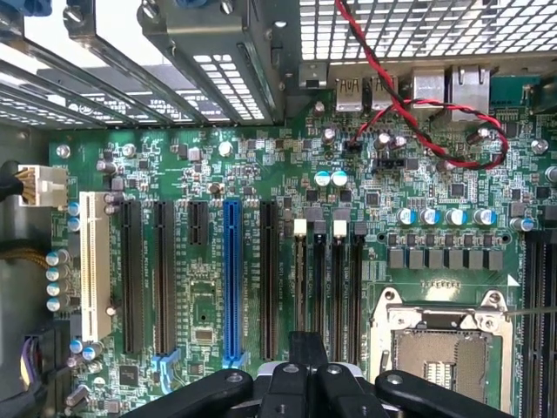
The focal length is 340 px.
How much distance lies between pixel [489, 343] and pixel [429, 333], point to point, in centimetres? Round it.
3
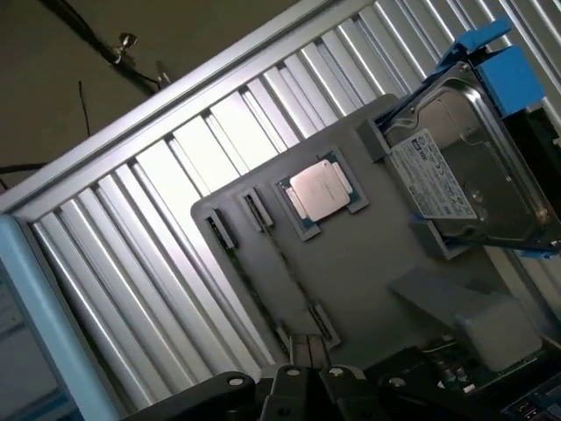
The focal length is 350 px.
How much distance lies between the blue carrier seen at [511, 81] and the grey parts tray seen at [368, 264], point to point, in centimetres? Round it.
18
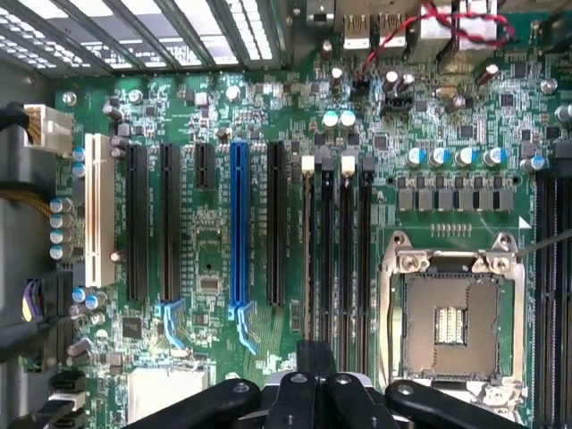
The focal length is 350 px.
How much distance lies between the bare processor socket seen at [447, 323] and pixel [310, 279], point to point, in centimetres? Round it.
8
